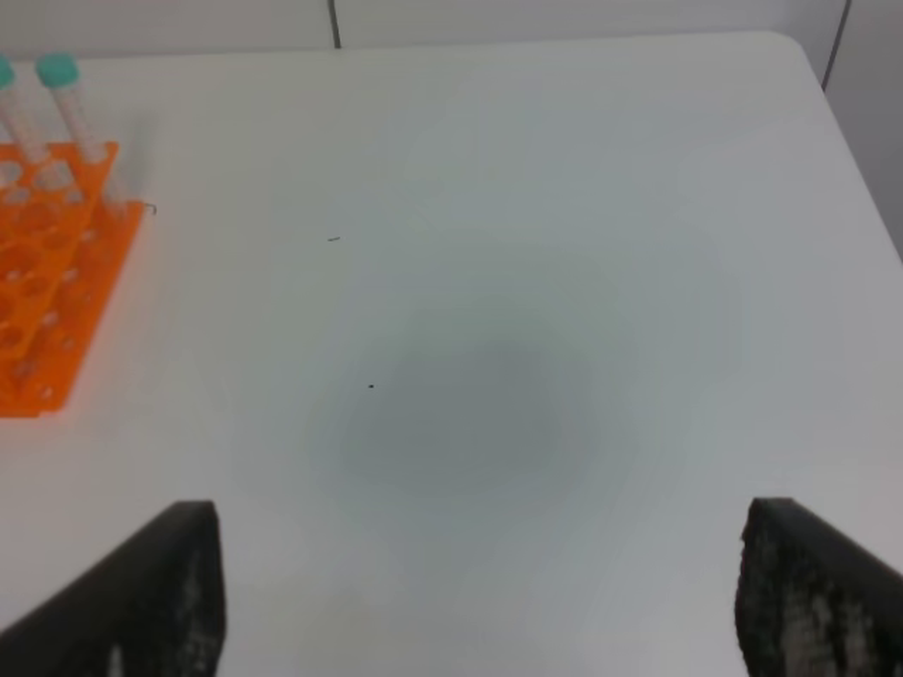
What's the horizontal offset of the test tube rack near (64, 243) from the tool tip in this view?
left: 8.6 in
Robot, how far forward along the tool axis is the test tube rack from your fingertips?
14.6 in
